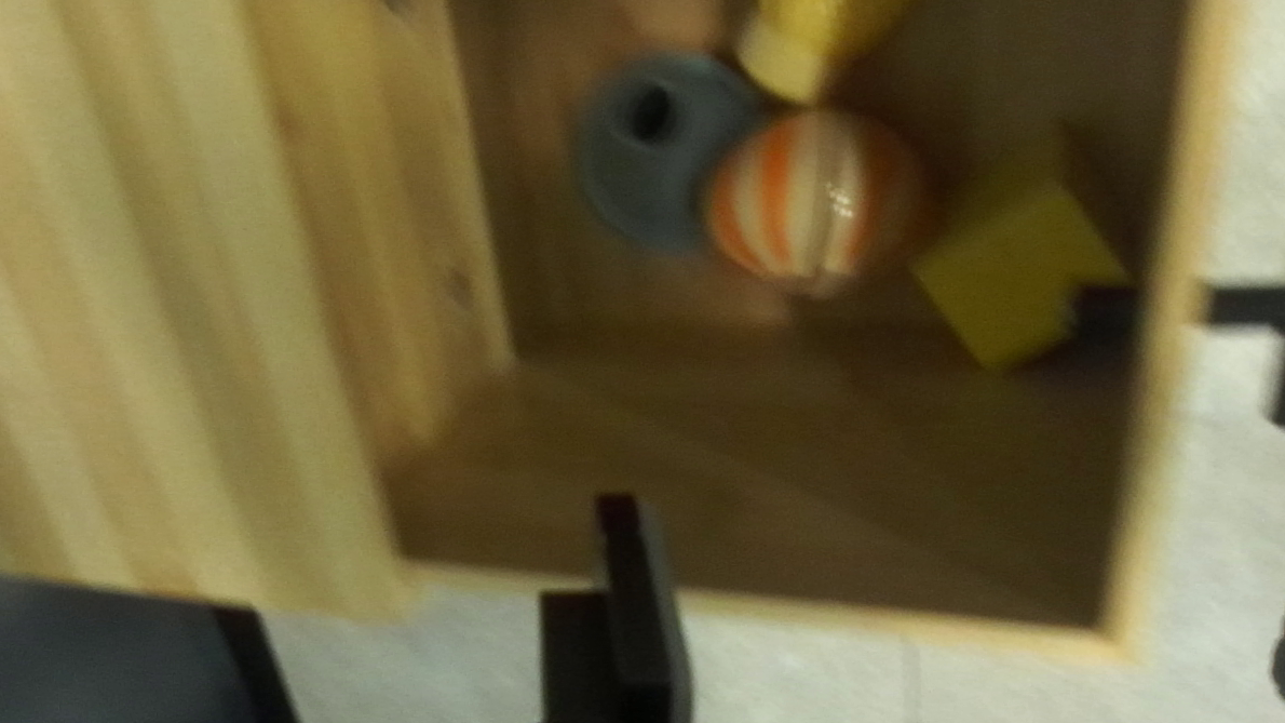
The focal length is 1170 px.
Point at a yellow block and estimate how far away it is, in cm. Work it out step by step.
Location: (1016, 257)
Edge pixels: (971, 181), (1060, 341)
Apparent size = √((1060 − 971)² + (341 − 181)²) = 183 px
Physical size ≈ 4.9 cm
Depth = focal length × physical size / apparent size = 1170 × 4.9 / 183 = 31.3 cm
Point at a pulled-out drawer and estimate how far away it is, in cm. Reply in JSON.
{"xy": [917, 612], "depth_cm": 22.6}
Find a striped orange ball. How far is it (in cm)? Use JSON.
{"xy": [797, 200], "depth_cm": 30.6}
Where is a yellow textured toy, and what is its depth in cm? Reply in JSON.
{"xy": [835, 0], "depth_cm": 29.4}
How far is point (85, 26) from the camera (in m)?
0.21
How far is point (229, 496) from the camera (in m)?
0.27
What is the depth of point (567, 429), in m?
0.32
